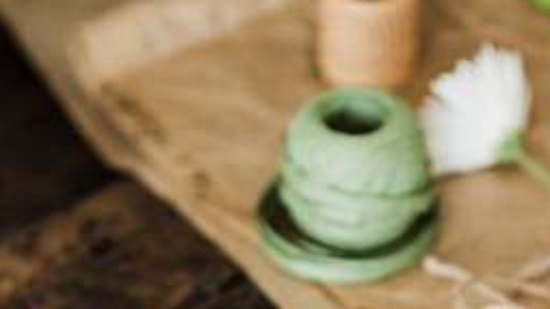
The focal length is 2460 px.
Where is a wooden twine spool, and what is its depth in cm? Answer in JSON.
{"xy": [369, 20], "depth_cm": 118.7}
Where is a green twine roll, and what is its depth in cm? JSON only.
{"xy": [351, 191], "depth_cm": 110.4}
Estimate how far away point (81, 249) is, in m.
1.164
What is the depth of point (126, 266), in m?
1.158
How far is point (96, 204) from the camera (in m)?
1.192
